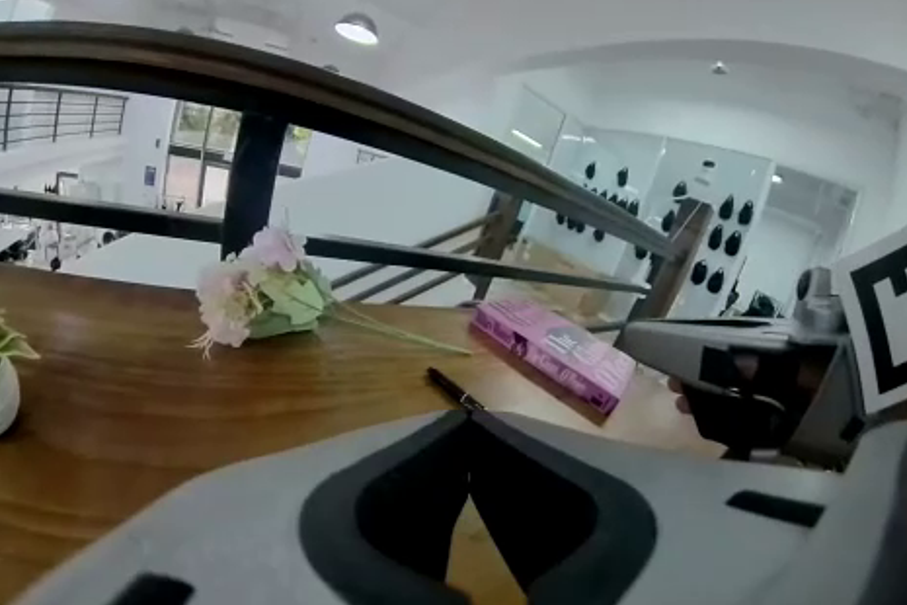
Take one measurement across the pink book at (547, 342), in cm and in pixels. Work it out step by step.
Real size ≈ 24.2 cm
Opposite edges: (482, 302), (623, 389)
Apparent size = √((623 − 482)² + (389 − 302)²) = 166 px
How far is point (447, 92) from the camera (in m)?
3.447
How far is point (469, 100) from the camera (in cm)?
321.1
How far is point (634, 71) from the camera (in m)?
3.076
